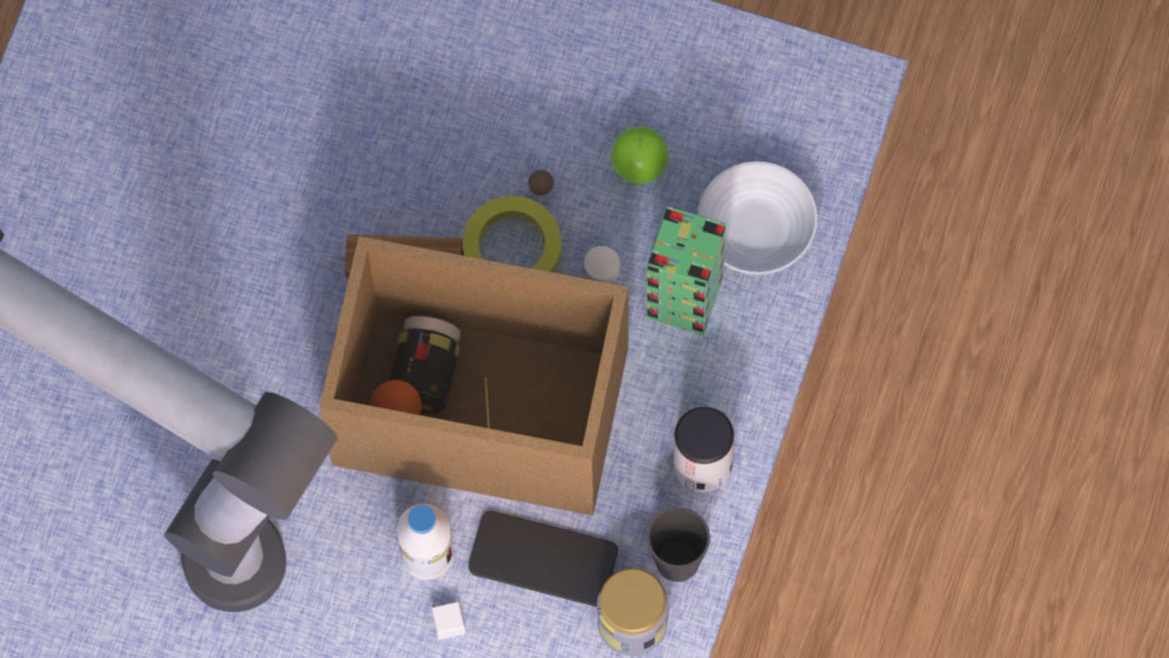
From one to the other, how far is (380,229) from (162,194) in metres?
0.254

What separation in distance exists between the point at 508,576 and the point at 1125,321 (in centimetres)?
136.9

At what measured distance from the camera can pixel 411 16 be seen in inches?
212.28

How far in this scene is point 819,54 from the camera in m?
5.373

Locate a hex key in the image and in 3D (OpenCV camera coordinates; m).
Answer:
(487,402), at (-0.110, 0.083, 5.238)

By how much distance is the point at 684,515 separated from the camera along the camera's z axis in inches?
201.43

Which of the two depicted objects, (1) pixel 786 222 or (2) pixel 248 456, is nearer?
(2) pixel 248 456

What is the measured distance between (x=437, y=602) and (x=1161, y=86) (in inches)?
64.39

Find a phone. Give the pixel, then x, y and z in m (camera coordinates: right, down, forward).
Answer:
[542, 558], at (-0.047, 0.255, 5.180)

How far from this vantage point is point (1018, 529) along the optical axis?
20.183ft

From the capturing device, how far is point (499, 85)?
5364 mm

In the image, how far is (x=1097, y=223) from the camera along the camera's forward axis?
6284 mm

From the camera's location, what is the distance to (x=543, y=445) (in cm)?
500.0

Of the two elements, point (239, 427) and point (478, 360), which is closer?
point (239, 427)

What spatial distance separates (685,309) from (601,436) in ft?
0.671

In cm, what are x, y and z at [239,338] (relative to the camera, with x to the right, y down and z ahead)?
(-39.1, 1.1, 527.2)

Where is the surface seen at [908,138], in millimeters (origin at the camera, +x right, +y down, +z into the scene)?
(441, -259, 6324)

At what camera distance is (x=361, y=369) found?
522.9cm
